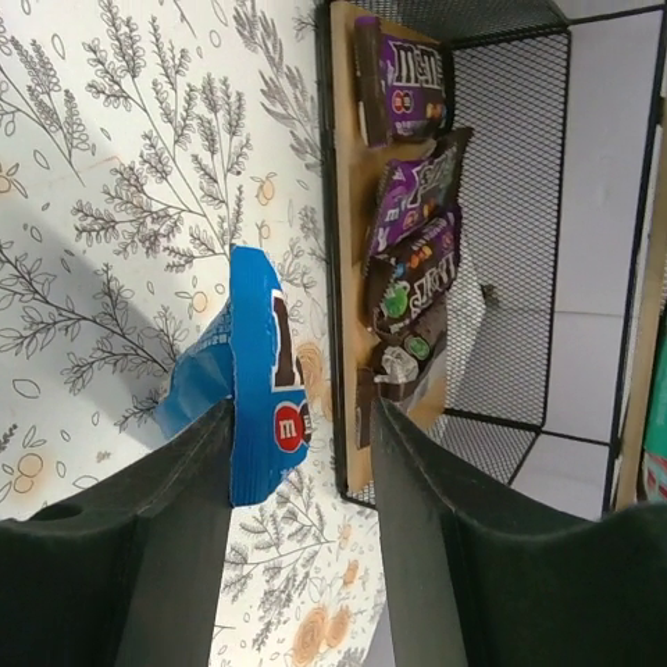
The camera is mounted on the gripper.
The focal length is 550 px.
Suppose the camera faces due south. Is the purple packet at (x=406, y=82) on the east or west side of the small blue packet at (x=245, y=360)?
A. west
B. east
A.

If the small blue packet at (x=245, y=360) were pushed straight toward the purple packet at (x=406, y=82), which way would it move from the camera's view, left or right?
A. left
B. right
B.

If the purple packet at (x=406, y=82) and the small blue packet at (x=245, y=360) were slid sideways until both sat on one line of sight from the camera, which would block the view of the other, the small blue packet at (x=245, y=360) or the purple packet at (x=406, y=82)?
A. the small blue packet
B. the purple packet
A.

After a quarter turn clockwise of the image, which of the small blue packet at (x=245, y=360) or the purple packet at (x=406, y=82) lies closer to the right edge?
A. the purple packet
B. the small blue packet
A.

